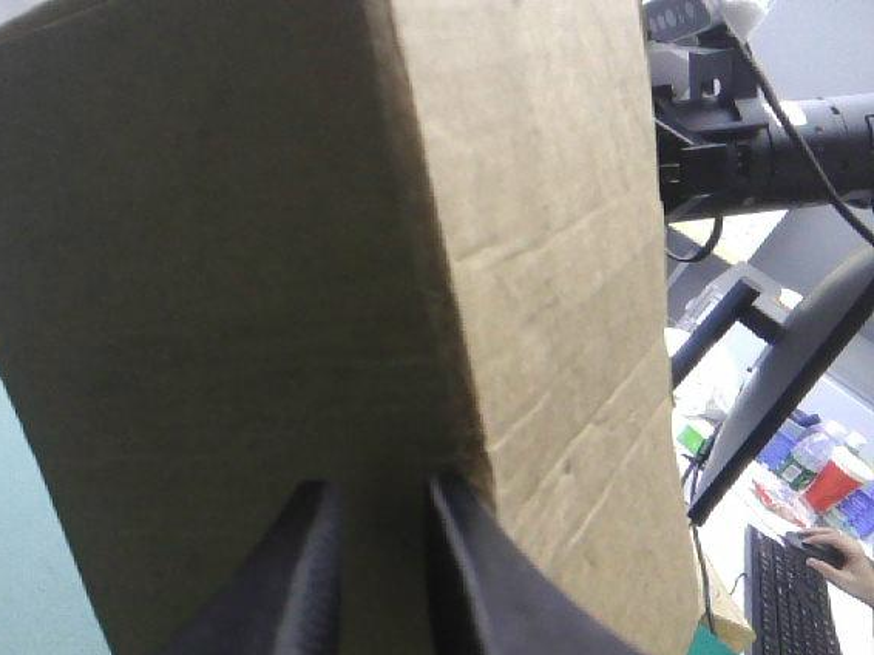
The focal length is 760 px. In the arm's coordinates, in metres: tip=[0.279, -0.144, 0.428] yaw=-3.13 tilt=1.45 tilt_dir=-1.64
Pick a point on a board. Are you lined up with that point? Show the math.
Board: at (274, 263)
Where the gripper would land if lowered vertically: (384, 533)
Error right in the image ≈ -0.035 m
Error up in the image ≈ 0.018 m
Image right, in the arm's axes = (cos(yaw), sin(yaw)) = (cos(-3.13), sin(-3.13)) = (-1.000, -0.012)
Image up, in the arm's axes = (-sin(yaw), cos(yaw)) = (0.012, -1.000)
Move = error right · image right + error up · image up = -0.035 · (-1.000, -0.012) + 0.018 · (0.012, -1.000) = (0.035, -0.018) m
Target = tip + move = (0.279, -0.144) + (0.035, -0.018) = (0.314, -0.162) m
Distance to move = √(0.035² + (-0.018)²) = 0.039 m
Lined up (within 0.02 m)? 0.039 ≥ 0.02, so no
